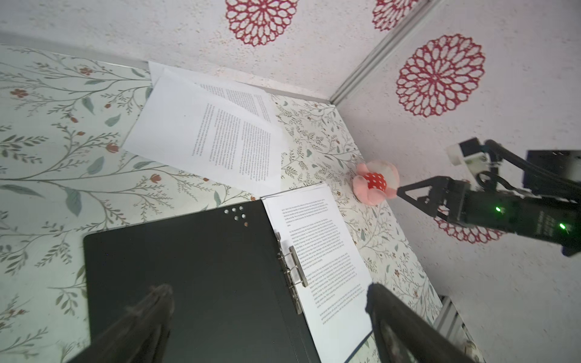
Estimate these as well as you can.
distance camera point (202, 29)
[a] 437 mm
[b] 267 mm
[a]
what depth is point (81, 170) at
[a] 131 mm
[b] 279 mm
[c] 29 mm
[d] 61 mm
[b]
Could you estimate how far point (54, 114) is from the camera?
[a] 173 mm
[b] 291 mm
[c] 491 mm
[b]
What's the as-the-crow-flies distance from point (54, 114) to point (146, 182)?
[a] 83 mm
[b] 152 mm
[b]
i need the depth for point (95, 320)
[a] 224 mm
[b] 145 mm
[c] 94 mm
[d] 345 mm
[a]
